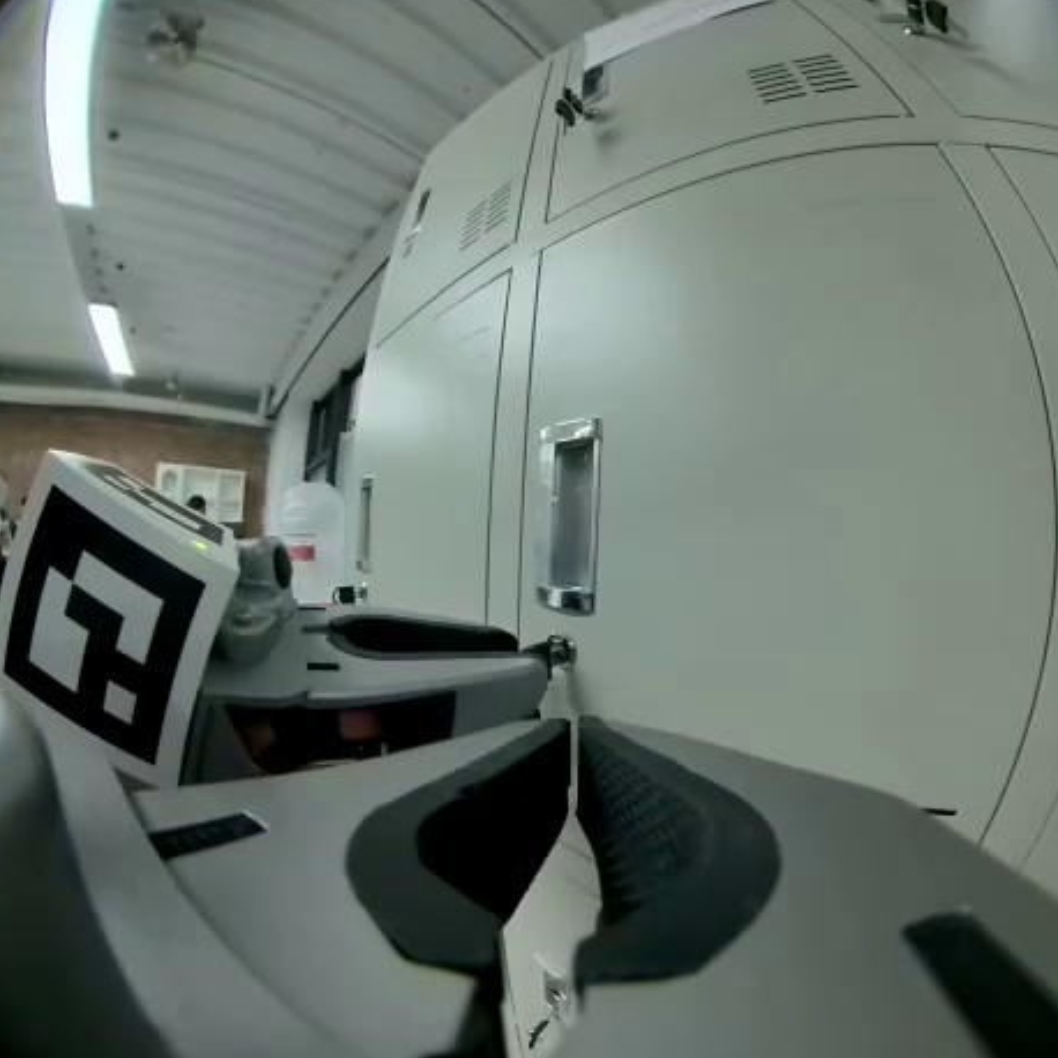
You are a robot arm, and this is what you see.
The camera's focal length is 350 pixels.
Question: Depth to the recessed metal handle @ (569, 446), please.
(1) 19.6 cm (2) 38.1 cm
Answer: 1

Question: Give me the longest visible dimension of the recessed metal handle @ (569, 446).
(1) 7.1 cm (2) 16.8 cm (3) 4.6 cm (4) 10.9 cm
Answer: 4

